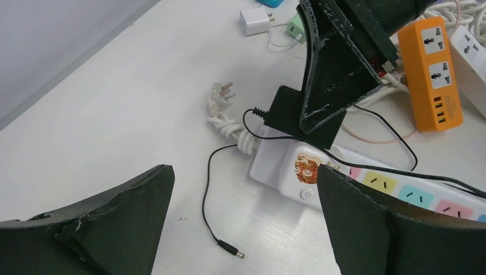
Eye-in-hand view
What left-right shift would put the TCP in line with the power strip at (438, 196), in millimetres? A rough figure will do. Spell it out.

right one hundred ninety-seven millimetres

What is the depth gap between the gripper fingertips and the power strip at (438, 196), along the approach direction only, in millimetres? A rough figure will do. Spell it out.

thirty-three millimetres

